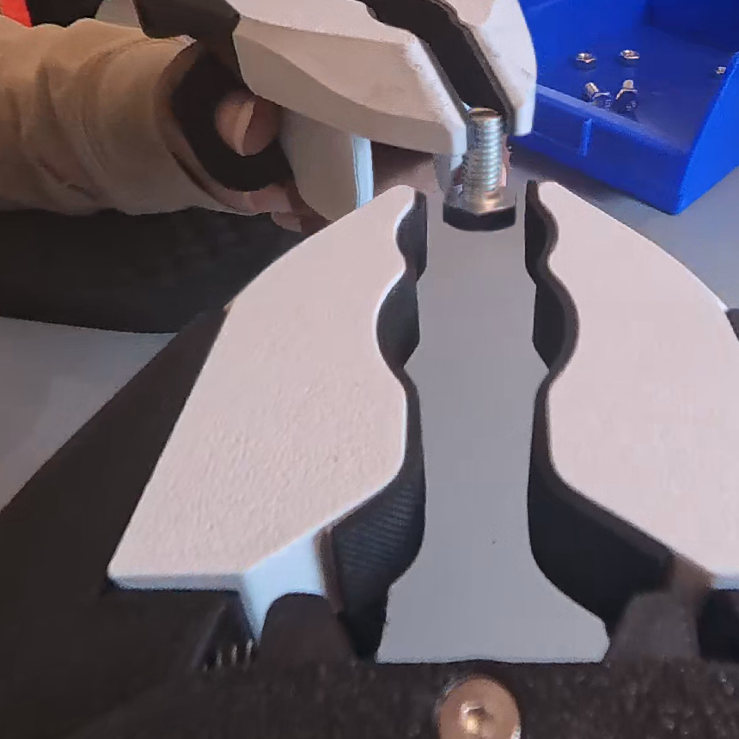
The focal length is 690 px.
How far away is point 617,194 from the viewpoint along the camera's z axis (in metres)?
0.39

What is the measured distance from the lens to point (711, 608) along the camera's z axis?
0.209ft

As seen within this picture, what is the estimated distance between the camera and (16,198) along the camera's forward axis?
367 mm

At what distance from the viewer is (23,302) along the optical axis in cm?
34.2

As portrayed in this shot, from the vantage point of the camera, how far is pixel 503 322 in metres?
0.32

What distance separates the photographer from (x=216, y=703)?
0.192 ft

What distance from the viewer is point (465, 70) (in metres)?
0.13

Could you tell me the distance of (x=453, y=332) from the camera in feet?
1.05

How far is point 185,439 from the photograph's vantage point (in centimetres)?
8.3
